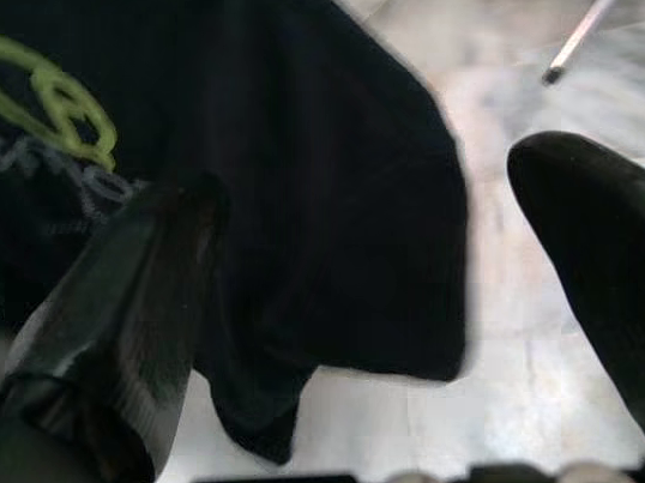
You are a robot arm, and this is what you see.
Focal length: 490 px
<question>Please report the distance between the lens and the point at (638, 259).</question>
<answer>I'd say 68 millimetres.</answer>
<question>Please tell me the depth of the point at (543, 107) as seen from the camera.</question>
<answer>Maybe 909 millimetres.</answer>
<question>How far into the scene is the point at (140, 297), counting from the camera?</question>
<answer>That's 71 millimetres.</answer>
